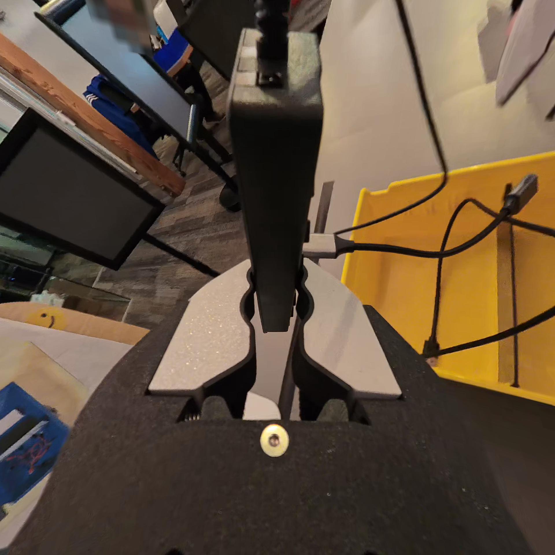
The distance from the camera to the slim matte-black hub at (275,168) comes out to 0.06 m.
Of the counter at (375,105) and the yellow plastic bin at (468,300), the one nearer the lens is the yellow plastic bin.
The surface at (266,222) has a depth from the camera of 0.07 m.
